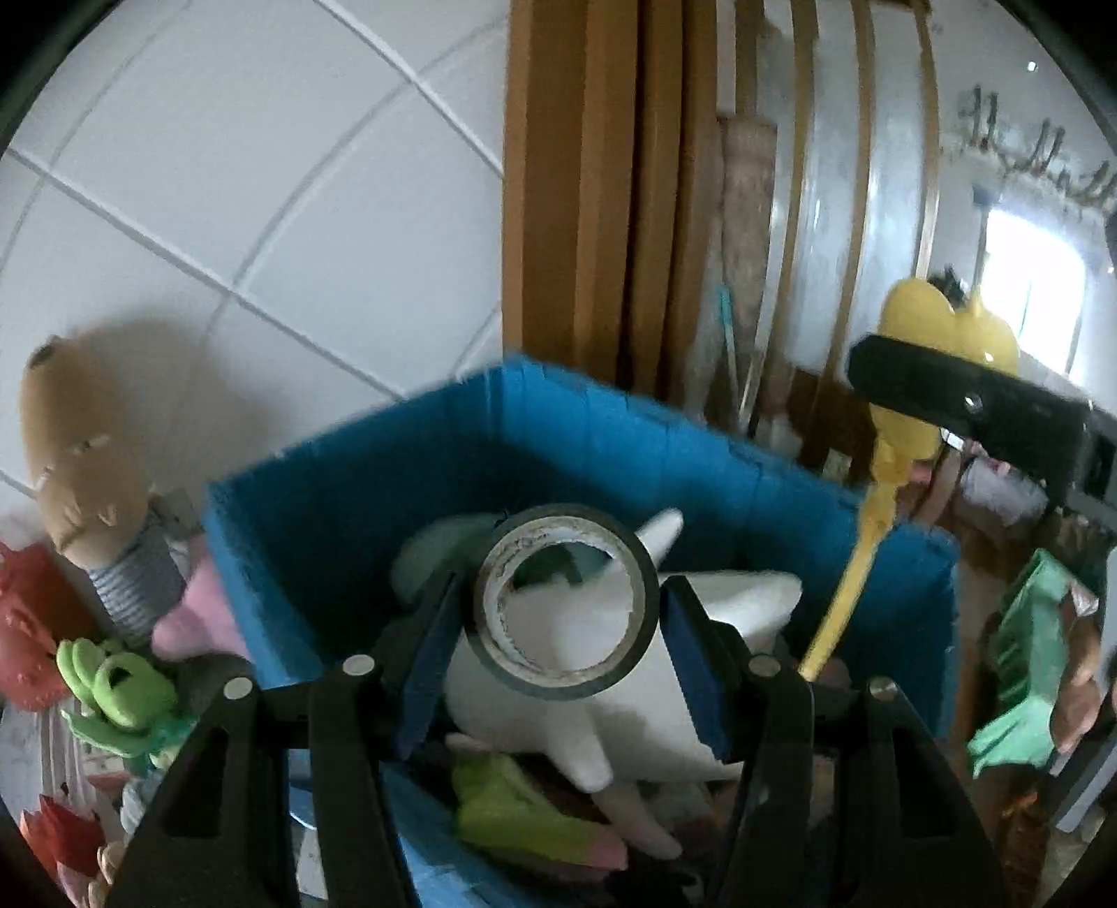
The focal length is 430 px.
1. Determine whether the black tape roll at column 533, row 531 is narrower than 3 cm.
no
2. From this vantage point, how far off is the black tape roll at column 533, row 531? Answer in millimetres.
About 122 mm from the camera.
